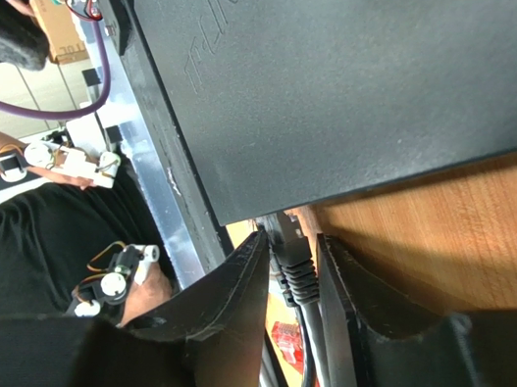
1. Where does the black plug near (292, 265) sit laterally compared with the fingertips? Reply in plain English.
0.2 cm to the left.
